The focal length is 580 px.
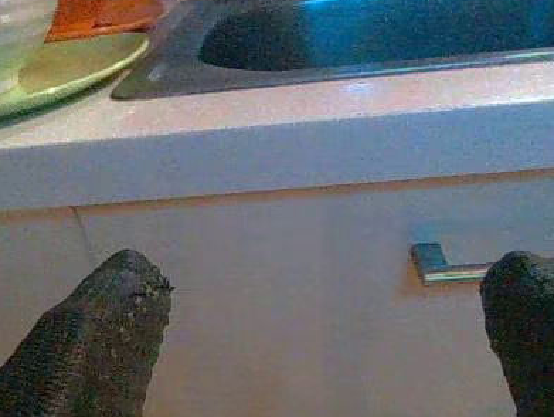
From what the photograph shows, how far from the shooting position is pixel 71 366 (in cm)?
6.8

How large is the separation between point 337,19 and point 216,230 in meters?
0.442

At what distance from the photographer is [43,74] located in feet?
1.280

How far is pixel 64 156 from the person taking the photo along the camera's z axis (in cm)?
29.3

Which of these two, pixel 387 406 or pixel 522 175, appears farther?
pixel 387 406

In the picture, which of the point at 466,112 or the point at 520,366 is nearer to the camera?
the point at 520,366

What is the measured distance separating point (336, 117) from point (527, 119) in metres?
0.091

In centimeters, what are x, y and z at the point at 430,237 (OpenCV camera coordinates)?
(8.3, 1.6, 31.4)

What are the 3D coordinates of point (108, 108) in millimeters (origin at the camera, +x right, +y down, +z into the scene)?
(-98, -57, 335)

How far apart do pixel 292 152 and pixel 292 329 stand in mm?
120

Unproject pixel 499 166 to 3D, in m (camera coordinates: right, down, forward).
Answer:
(0.110, -0.020, 0.286)

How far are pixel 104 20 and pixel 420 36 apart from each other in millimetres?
355

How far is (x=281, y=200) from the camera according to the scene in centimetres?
30.4

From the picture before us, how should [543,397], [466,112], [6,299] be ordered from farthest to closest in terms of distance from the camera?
[6,299] > [466,112] > [543,397]

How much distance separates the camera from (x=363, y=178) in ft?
0.956

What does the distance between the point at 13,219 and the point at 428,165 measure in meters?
0.222

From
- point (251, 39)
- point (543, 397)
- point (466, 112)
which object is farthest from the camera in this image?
point (251, 39)

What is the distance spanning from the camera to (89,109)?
13.21 inches

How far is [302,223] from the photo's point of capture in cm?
31.1

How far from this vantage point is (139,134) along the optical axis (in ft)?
0.953

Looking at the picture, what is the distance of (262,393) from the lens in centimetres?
37.9

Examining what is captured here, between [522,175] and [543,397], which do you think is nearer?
[543,397]

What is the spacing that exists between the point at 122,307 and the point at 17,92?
32.7 centimetres
